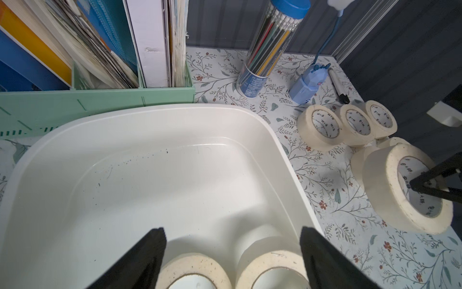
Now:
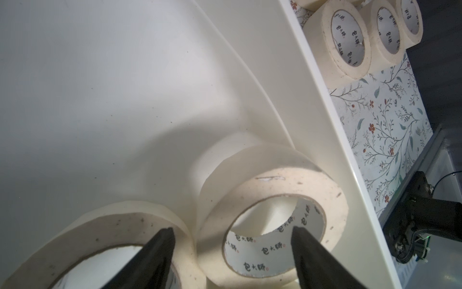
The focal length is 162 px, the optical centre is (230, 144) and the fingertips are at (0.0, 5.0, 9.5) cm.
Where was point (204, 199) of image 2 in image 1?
[243, 260]
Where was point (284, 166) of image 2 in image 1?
[286, 249]
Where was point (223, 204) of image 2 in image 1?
[253, 264]
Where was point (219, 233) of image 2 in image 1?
[249, 282]
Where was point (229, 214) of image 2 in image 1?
[256, 271]
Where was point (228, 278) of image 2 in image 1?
out of view
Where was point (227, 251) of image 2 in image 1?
out of view
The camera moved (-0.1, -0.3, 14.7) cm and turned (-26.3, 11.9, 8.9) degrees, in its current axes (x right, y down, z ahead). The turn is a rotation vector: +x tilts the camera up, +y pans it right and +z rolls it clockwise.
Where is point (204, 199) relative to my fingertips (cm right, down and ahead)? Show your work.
Match in image 1: (243, 260)
Lens distortion: small, but non-square pixels can throw off triangulation
Estimated depth ≈ 11.2 cm
Right of the camera ≈ -1.8 cm
Down from the camera ≈ 3.6 cm
From the fingertips = (right, down, depth) - fingertips = (-1.8, 3.6, 11.2) - (0.0, 5.0, 9.5) = (-1.8, -1.4, 1.7) cm
Between the fingers? no
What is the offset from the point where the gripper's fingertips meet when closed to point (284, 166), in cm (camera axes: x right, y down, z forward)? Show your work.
Match in image 1: (286, 249)
Lens distortion: small
Without the rotation = (286, 249) rotated by (26.3, -11.9, -8.9) degrees = (252, 155)
Disparity in x = 252 - 284 = -32 px
Pixels from centre = 252 - 230 = 22 px
Depth = (focal length · move right - pixels from centre · move ahead) / disparity = (162 · (-0.1) - 22 · 14.7) / (-32) = (-16.2 - 323.4) / (-32) = -339.6 / (-32) = 10.6 cm
Right of the camera = (x - centre x) · depth / focal length = (284 - 230) · 10.6 / 162 = 3.5 cm
Down from the camera = (y - centre y) · depth / focal length = (166 - 144) · 10.6 / 162 = 1.4 cm
From the fingertips = (right, down, depth) - fingertips = (3.5, 1.4, 10.6) - (0.0, 5.0, 9.5) = (3.5, -3.6, 1.1) cm
Between the fingers? no
